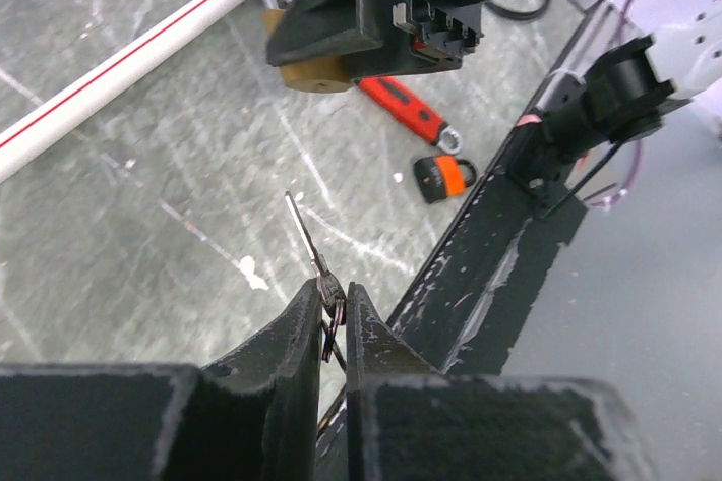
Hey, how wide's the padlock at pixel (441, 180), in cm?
Close to 4.2 centimetres.

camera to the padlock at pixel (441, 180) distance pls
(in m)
About 0.434 metres from the camera.

